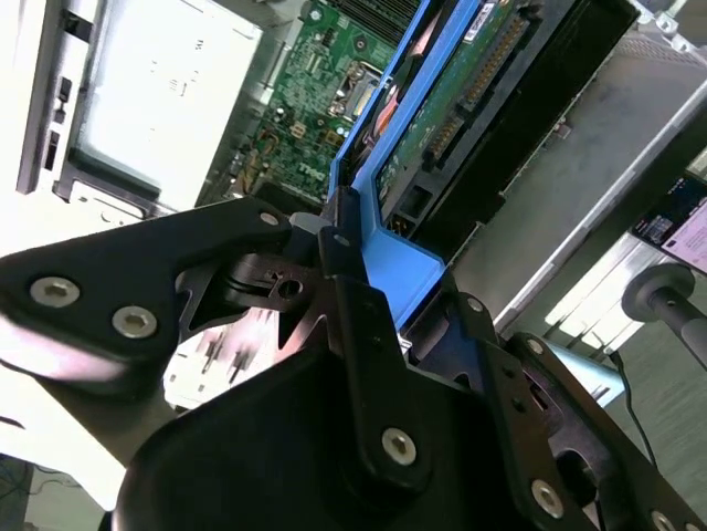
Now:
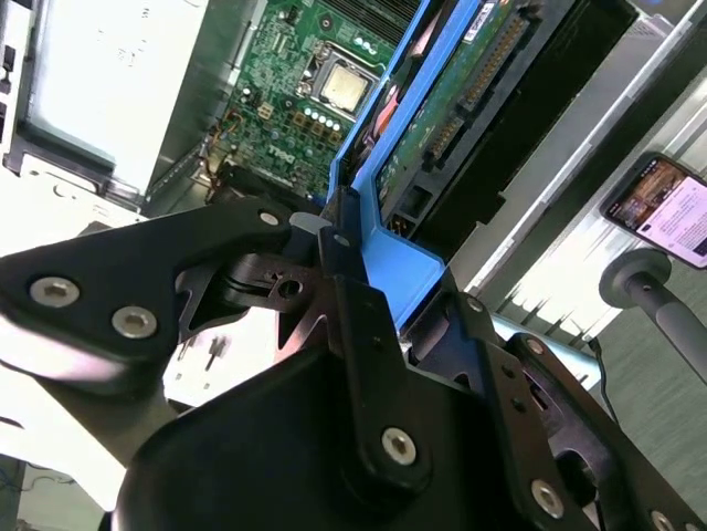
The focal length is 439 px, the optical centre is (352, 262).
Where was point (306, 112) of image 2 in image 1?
[338, 131]
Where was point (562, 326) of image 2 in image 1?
[584, 339]
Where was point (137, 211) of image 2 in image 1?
hidden
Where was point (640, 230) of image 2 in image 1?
[665, 246]
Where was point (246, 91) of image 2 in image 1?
[280, 110]
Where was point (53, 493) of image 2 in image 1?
[61, 497]
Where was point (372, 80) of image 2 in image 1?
hidden
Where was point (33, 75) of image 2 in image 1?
[86, 104]
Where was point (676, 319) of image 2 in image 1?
[703, 335]
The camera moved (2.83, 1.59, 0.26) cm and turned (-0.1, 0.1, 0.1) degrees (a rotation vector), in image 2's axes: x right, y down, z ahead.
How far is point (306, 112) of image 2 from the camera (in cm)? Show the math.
In image 1: (338, 131)
Lens distortion: small
Without the rotation = (338, 131) rotated by (0.1, -0.1, -0.1) degrees = (337, 130)
Disparity in x = 337 − 306 = 31 px
Pixels from centre = 337 − 352 = -15 px
Depth = (focal length × move right − pixels from centre × move ahead) ÷ disparity = (439 × 2.83 − (-15) × 0.26) ÷ 31 = (1242.37 − (-3.9)) ÷ 31 = 1246.27 ÷ 31 = 40.2 cm
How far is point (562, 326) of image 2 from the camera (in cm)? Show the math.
In image 1: (584, 339)
Lens distortion: small
Without the rotation = (584, 339) rotated by (0.1, -0.1, -0.1) degrees = (583, 338)
Disparity in x = 583 − 562 = 21 px
Pixels from centre = 583 − 352 = 231 px
Depth = (focal length × move right − pixels from centre × move ahead) ÷ disparity = (439 × 2.83 − 231 × 0.26) ÷ 21 = (1242.37 − 60.06) ÷ 21 = 1182.31 ÷ 21 = 56.3 cm
